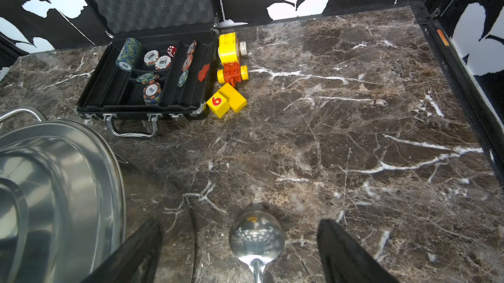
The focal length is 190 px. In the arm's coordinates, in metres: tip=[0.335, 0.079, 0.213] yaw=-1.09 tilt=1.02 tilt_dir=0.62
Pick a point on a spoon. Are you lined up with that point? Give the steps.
Spoon: at (257, 234)
Spot straight below the gripper: (267, 234)
Gap right in the image ~ -0.012 m
Gap up in the image ~ 0.001 m
Image right, in the arm's axes = (cos(yaw), sin(yaw)) = (cos(-1.09), sin(-1.09)) = (0.462, -0.887)
Image up, in the arm's axes = (-sin(yaw), cos(yaw)) = (0.887, 0.462)
Move = gap right * image right + gap up * image up = -0.012 * (0.462, -0.887) + 0.001 * (0.887, 0.462) = (-0.005, 0.011) m
Target = tip + move = (0.335, 0.079) + (-0.005, 0.011) = (0.330, 0.090) m
Distance to move = sqrt((-0.005)**2 + 0.011**2) = 0.012 m
Lined up (within 0.02 m)? 0.012 < 0.02, so yes
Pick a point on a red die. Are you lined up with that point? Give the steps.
Red die: at (173, 49)
Spot straight below the gripper: (267, 234)
Gap right in the image ~ -0.189 m
Gap up in the image ~ 0.347 m
Image right, in the arm's axes = (cos(yaw), sin(yaw)) = (cos(-1.09), sin(-1.09)) = (0.462, -0.887)
Image up, in the arm's axes = (-sin(yaw), cos(yaw)) = (0.887, 0.462)
Move = gap right * image right + gap up * image up = -0.189 * (0.462, -0.887) + 0.347 * (0.887, 0.462) = (0.220, 0.328) m
Target = tip + move = (0.335, 0.079) + (0.220, 0.328) = (0.555, 0.407) m
Distance to move = sqrt(0.220**2 + 0.328**2) = 0.395 m
Lined up (within 0.02 m)? 0.395 >= 0.02, so no
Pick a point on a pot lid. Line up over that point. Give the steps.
Pot lid: at (46, 197)
Spot straight below the gripper: (267, 234)
Gap right in the image ~ -0.160 m
Gap up in the image ~ 0.020 m
Image right, in the arm's axes = (cos(yaw), sin(yaw)) = (cos(-1.09), sin(-1.09)) = (0.462, -0.887)
Image up, in the arm's axes = (-sin(yaw), cos(yaw)) = (0.887, 0.462)
Move = gap right * image right + gap up * image up = -0.160 * (0.462, -0.887) + 0.020 * (0.887, 0.462) = (-0.056, 0.151) m
Target = tip + move = (0.335, 0.079) + (-0.056, 0.151) = (0.279, 0.230) m
Distance to move = sqrt((-0.056)**2 + 0.151**2) = 0.161 m
Lined up before moving (within 0.02 m)? 0.161 >= 0.02, so no
